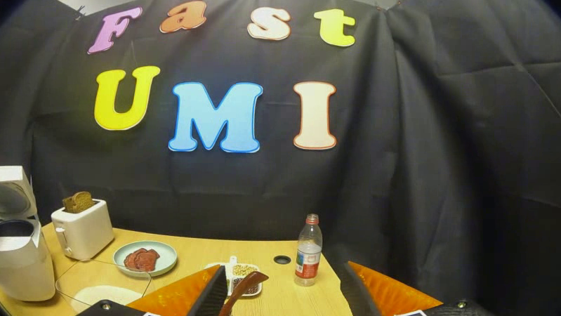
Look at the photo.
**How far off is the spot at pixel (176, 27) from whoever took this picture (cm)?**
around 78.5 centimetres

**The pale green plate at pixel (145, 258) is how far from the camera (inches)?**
around 20.3 inches

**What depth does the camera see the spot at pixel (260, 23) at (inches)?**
around 32.9 inches

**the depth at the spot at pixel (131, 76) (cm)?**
around 76.1 centimetres

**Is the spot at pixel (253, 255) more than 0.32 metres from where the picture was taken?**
yes

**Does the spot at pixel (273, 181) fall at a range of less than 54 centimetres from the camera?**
no

